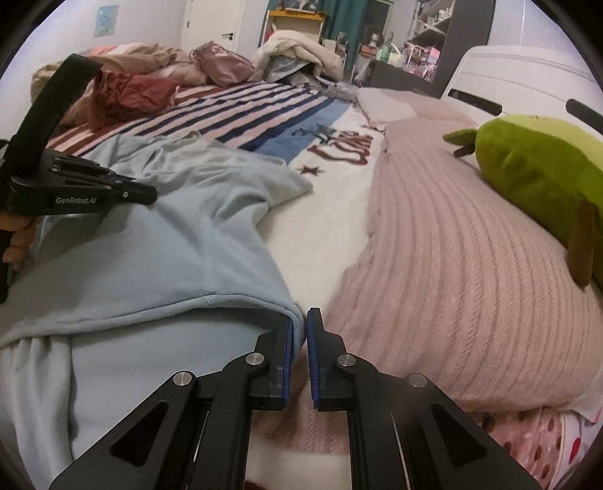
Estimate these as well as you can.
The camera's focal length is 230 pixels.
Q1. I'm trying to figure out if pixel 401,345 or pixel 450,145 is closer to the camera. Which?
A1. Pixel 401,345

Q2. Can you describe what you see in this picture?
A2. A gripper is at the edge of a pale blue cloth item on a messy bed, with a second gripper on the left, a pink ribbed pillow and a green plush toy on the right, and shelves in the background.

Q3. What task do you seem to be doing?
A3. Folding or arranging clothing

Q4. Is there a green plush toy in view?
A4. Yes, on the right

